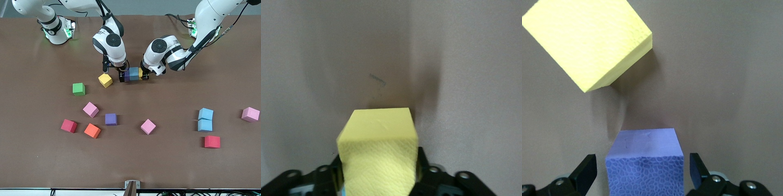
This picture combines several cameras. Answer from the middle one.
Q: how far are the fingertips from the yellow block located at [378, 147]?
5.3cm
